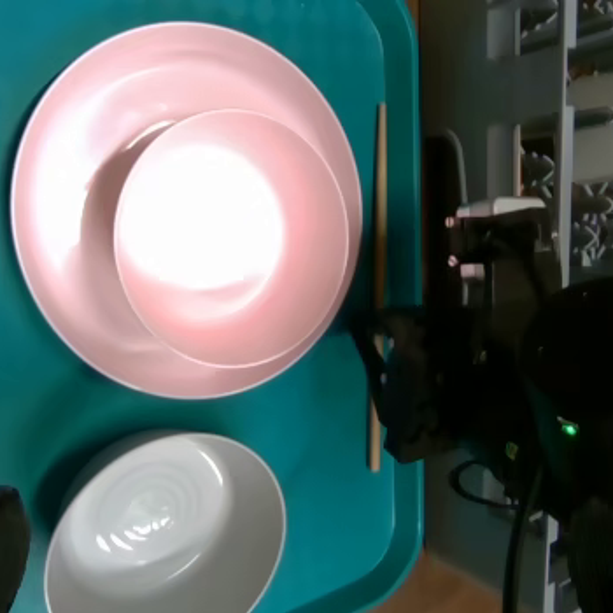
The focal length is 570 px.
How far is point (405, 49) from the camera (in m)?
0.349
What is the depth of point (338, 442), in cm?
37.5
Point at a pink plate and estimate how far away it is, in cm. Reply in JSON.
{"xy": [172, 70], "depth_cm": 28.1}
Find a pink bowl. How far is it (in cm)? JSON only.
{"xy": [232, 230], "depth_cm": 31.0}
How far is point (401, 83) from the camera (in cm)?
35.3
